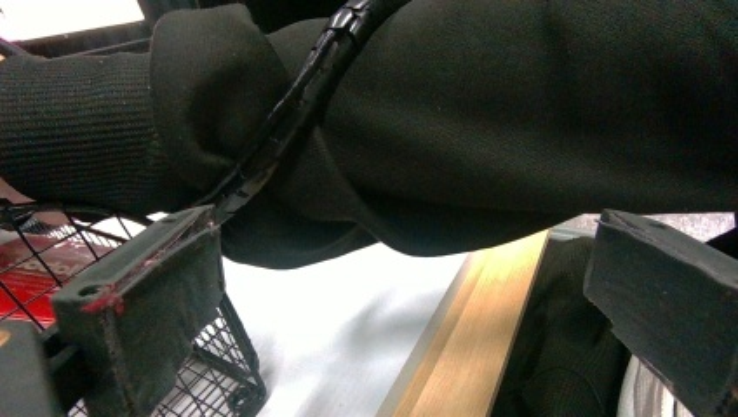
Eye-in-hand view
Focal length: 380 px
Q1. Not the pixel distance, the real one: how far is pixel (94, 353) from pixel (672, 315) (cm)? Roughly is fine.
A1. 10

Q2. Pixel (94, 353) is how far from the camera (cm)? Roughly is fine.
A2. 5

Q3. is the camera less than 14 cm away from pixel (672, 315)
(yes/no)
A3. Yes.

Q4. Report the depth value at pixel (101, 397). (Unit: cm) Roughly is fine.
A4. 6

